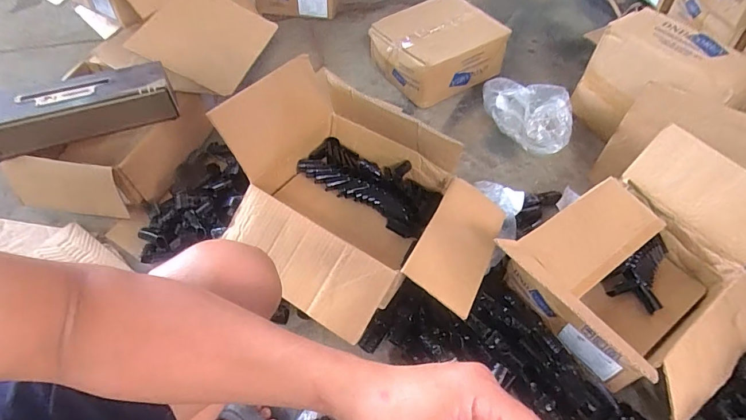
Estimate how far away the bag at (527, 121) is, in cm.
104.4
